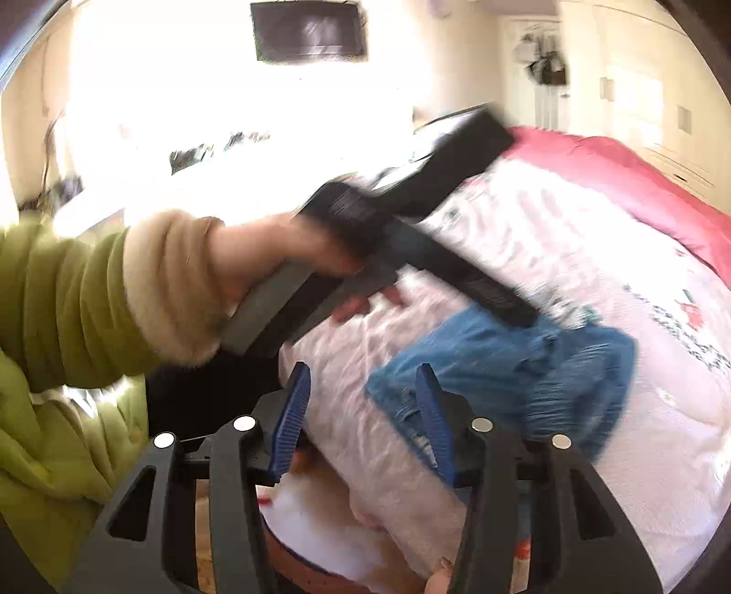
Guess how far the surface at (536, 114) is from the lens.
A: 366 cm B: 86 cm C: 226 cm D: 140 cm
C
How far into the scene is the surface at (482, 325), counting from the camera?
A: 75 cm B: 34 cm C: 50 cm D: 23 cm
D
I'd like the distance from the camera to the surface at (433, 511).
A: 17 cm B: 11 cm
A
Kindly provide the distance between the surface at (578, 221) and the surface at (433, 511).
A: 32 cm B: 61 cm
B
